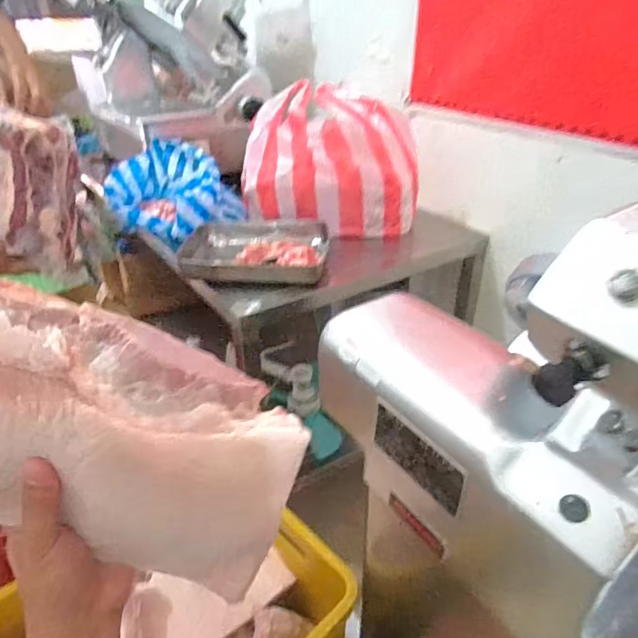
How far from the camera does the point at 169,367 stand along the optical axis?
30.3 centimetres

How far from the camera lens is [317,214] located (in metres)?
1.180

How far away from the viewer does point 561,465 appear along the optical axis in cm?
39.2

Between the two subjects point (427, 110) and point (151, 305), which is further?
point (151, 305)

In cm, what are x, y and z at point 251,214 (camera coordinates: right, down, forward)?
(-16.5, -25.5, 124.3)

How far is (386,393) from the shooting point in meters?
0.524

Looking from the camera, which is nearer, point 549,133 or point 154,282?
point 549,133

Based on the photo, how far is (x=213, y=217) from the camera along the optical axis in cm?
120.9

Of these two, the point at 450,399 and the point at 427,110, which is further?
the point at 427,110

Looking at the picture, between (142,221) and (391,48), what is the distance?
0.898 m

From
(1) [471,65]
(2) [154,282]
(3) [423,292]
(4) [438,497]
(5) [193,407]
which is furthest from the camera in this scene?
(2) [154,282]

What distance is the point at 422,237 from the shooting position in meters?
1.287

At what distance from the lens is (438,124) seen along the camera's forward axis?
1229 millimetres

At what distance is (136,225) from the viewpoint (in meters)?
1.258

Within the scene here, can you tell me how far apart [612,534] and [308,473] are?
2.922 feet

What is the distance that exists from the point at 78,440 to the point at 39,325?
76 mm

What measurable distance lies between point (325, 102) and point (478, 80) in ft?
1.147

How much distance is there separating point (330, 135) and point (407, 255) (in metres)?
0.353

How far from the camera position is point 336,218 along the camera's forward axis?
3.879 ft

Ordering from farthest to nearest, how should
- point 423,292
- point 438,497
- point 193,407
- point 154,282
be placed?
point 154,282
point 423,292
point 438,497
point 193,407

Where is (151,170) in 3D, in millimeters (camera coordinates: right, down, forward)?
(-446, -393, 1354)

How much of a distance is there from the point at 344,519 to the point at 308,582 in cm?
34.7

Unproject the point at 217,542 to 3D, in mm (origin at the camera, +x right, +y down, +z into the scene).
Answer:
(-73, 161, 351)
